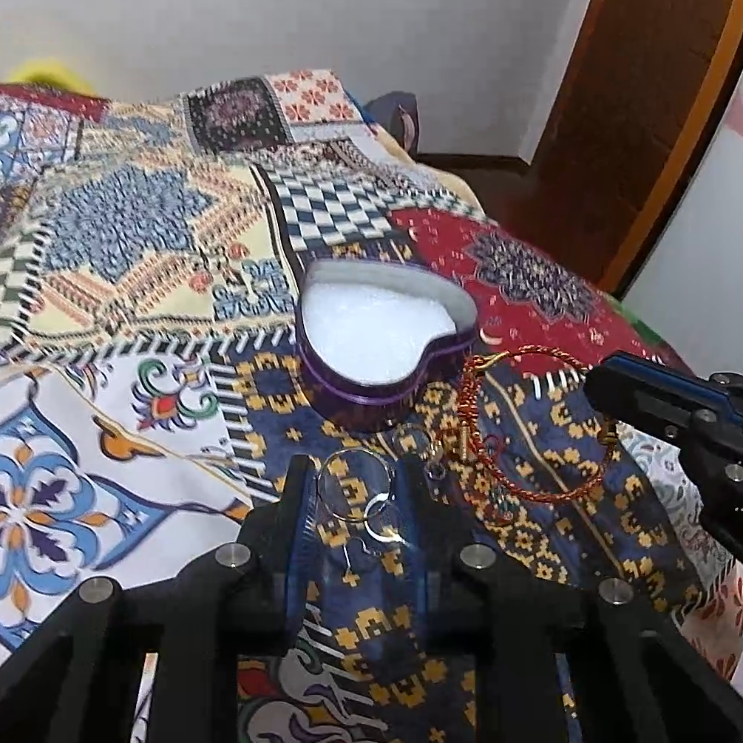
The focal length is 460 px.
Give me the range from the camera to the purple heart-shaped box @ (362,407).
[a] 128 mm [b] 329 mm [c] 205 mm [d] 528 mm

[c]

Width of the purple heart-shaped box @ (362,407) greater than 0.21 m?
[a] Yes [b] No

[b]

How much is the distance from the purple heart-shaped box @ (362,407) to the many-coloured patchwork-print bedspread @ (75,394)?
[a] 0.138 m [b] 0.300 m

[a]

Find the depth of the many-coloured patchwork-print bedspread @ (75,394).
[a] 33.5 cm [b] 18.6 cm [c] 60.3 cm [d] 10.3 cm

[b]

